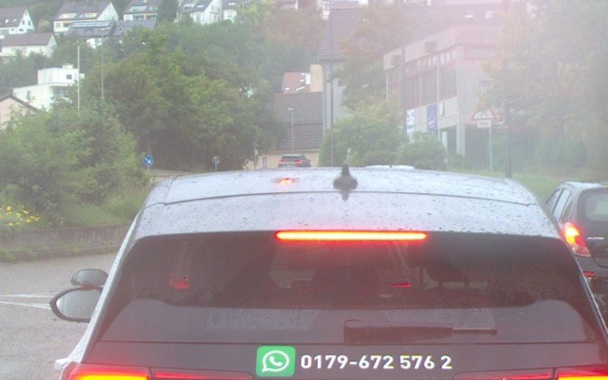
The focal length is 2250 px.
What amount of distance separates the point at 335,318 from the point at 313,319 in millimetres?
66

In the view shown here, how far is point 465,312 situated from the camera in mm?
5791

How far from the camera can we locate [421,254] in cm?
595

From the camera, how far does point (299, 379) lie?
19.0 ft

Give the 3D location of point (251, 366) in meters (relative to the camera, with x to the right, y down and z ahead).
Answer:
(-0.14, 0.45, 5.83)

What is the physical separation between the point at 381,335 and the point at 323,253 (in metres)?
0.28

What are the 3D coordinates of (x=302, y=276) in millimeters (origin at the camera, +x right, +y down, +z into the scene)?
(-5, 223, 5828)

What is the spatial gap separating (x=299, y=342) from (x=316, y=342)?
43 millimetres

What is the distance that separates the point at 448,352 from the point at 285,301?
0.45 metres

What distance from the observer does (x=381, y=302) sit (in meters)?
5.77

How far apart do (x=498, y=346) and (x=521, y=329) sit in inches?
6.3

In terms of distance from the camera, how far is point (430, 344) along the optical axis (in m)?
5.76

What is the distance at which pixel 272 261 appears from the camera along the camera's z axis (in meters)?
5.89

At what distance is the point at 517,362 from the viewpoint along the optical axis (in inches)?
228

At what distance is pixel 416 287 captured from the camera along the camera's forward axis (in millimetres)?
5772

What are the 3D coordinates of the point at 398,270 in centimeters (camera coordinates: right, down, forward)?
(24, 21, 580)

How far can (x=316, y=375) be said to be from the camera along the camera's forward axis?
579 centimetres

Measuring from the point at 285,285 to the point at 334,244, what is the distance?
164 mm
